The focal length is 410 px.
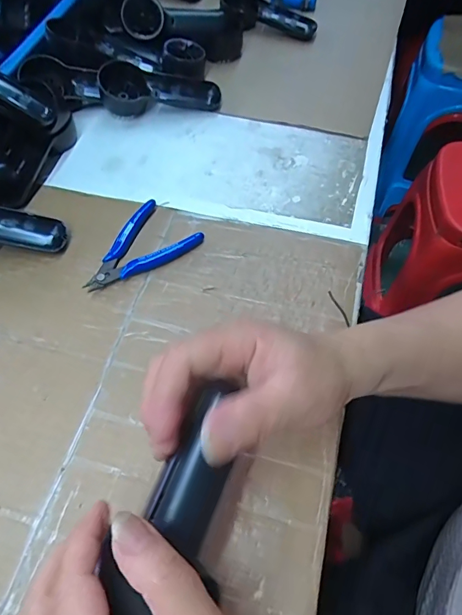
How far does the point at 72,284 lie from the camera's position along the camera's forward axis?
0.400 m

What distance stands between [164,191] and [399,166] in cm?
102.4

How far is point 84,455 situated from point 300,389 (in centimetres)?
19.5

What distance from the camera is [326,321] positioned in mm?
377

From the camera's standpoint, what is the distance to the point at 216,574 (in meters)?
0.277

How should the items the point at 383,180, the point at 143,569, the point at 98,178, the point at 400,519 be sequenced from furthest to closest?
the point at 383,180 → the point at 98,178 → the point at 400,519 → the point at 143,569

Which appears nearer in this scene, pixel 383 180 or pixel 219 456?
pixel 219 456

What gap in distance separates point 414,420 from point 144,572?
297mm

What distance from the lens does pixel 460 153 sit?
842 mm

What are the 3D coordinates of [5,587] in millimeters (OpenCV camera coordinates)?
(-152, 189, 275)

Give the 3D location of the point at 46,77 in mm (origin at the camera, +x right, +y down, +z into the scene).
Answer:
(-237, -296, 522)

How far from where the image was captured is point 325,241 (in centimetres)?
42.4

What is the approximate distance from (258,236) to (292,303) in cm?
8.6

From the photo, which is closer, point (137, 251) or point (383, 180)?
point (137, 251)

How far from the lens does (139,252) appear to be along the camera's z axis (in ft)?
1.384

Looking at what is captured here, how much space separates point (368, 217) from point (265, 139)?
16.4 centimetres

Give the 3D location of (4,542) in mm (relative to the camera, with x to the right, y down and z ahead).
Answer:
(-159, 165, 287)

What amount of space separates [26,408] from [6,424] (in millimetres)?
18

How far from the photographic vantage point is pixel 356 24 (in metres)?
0.681

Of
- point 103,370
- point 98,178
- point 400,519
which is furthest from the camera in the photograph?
point 98,178

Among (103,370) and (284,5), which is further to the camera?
(284,5)

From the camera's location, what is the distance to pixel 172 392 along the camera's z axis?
210 mm

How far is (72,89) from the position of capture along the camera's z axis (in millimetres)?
534
